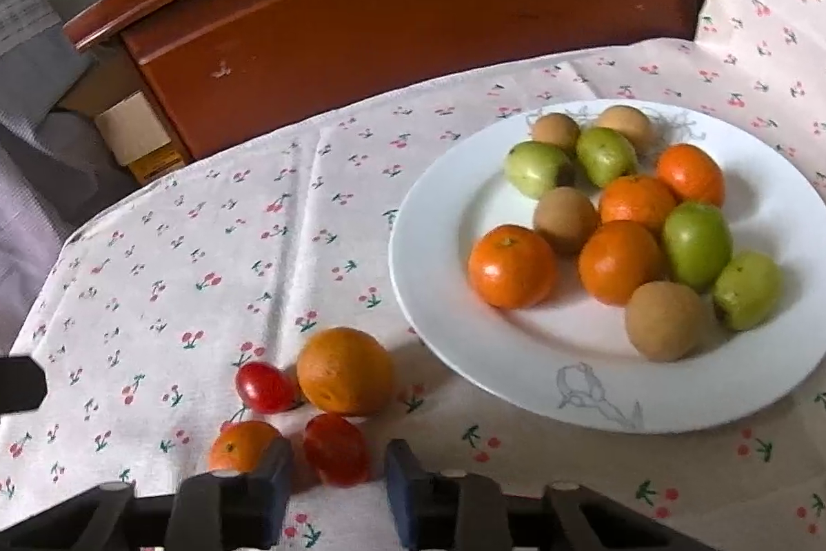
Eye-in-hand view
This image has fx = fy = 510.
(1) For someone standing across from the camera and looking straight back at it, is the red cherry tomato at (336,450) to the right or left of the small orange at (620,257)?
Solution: right
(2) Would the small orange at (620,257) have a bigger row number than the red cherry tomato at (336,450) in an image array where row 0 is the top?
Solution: no
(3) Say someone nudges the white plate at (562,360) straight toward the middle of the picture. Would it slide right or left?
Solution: left
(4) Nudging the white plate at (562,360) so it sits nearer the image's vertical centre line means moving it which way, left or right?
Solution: left
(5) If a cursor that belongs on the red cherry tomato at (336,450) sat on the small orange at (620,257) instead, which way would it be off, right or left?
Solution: right
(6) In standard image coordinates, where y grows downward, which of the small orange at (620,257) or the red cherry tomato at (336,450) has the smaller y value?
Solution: the small orange
